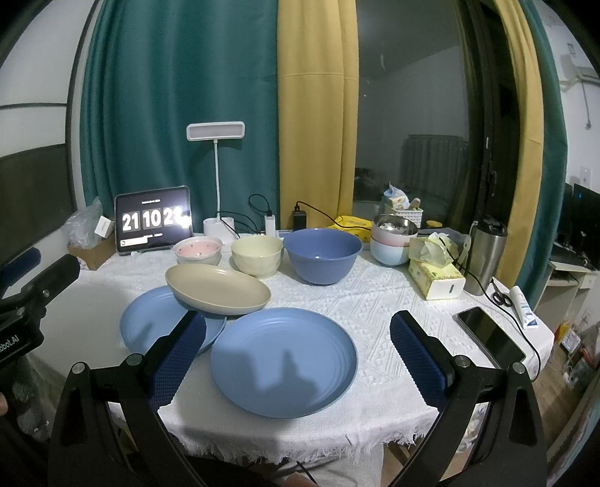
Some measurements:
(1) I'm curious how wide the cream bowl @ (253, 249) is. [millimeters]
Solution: Somewhere near 100 millimeters.
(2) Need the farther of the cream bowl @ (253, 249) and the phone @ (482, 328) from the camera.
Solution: The cream bowl, by depth.
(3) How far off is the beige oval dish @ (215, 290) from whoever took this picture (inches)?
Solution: Roughly 16.3 inches from the viewpoint.
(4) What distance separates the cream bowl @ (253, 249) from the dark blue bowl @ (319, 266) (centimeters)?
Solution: Roughly 19.5 centimeters in a straight line.
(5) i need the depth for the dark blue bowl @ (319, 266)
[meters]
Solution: It's 0.412 meters away.
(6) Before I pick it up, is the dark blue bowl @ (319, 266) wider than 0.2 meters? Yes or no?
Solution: no
